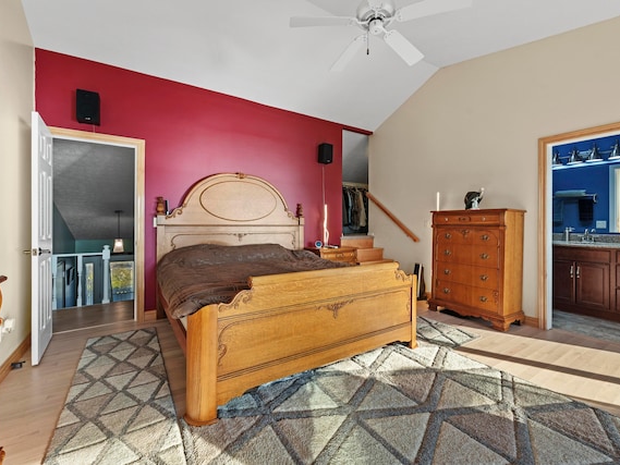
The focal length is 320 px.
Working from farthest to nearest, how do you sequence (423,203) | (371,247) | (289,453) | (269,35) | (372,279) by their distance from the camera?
(371,247) > (423,203) > (269,35) > (372,279) > (289,453)

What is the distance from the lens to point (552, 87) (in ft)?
10.5

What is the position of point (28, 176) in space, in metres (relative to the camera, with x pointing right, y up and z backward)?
(-2.51, 0.50, -2.95)

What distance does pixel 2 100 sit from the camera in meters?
2.35

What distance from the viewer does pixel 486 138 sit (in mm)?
3739

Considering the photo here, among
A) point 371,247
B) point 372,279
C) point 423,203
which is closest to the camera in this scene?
point 372,279

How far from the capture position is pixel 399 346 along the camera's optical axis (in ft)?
8.77

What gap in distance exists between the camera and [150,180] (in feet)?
12.1

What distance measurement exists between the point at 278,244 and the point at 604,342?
3.52 meters

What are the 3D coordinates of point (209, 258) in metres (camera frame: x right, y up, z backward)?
(-1.03, -0.27, -3.33)

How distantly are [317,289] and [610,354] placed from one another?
258 centimetres

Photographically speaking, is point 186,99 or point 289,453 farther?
point 186,99

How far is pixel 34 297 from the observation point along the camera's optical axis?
2423 mm

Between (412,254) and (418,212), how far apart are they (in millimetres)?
620

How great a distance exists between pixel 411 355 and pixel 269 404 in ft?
4.01

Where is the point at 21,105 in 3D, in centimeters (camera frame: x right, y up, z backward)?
(-240, 106, -276)

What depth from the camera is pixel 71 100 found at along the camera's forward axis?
332 centimetres

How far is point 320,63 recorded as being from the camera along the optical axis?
12.8 feet

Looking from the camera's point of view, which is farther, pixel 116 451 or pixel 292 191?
pixel 292 191

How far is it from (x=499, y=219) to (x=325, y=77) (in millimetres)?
2707

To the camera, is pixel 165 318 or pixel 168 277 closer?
pixel 168 277

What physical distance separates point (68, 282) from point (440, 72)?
6.35 meters

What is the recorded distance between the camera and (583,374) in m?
2.22
